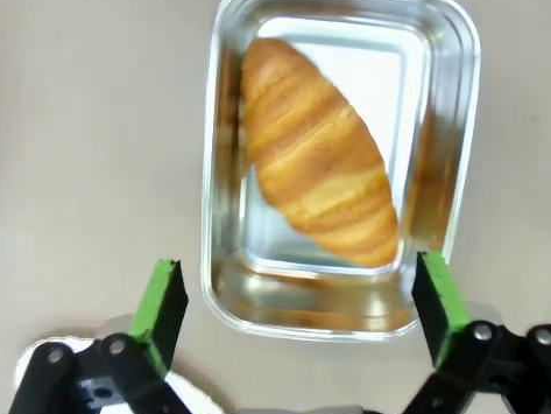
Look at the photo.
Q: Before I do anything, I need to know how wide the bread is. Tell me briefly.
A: Something like 6.3 cm.
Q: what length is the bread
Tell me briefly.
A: Estimated 14.3 cm.
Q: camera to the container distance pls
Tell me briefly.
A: Depth: 21.6 cm.
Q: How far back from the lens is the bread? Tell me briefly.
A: About 20.5 cm.
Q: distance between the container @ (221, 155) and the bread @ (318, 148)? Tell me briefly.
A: It comes to 5.0 cm.
